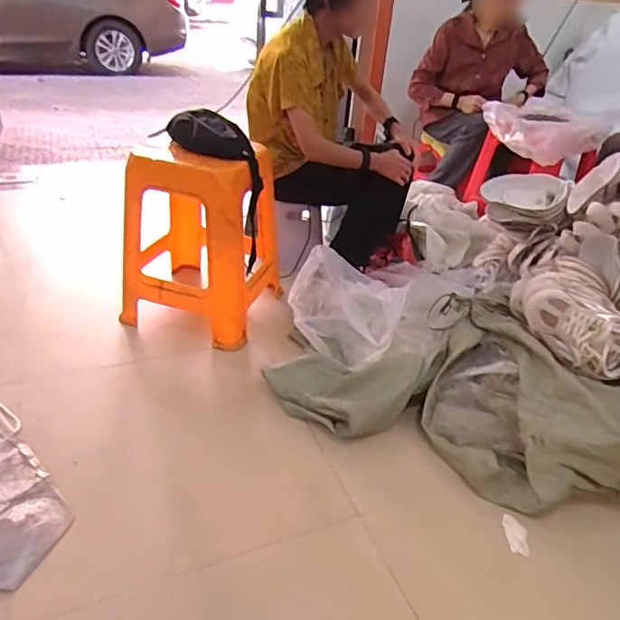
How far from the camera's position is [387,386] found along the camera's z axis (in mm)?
1212

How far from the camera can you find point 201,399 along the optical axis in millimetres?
1283

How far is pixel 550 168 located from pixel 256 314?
4.015 ft

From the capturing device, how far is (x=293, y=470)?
3.594 ft

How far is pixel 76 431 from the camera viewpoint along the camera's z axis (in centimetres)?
119.8

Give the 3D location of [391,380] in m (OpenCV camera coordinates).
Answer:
(0.193, 0.165, 1.222)

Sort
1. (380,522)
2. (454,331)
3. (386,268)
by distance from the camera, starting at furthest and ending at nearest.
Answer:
1. (386,268)
2. (454,331)
3. (380,522)

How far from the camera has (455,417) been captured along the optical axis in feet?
3.956

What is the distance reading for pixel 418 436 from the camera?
3.991 ft

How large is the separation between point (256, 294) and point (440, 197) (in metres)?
1.005

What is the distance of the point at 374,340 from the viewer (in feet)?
4.581

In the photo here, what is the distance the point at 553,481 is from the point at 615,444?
0.449ft

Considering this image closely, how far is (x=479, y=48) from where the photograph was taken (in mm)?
2342

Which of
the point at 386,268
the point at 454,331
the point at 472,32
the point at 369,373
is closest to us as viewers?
the point at 369,373

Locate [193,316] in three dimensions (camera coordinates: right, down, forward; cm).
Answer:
(-32.2, 1.9, 143.8)

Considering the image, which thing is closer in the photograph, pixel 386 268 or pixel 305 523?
pixel 305 523

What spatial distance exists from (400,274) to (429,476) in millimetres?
724

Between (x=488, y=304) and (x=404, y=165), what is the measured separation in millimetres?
548

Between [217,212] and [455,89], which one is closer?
[217,212]

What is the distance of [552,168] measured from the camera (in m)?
1.920

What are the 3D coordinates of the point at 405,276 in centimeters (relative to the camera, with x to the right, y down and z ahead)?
(30.7, -10.9, 167.1)

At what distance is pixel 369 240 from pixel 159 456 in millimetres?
985

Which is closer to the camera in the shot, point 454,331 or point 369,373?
point 369,373
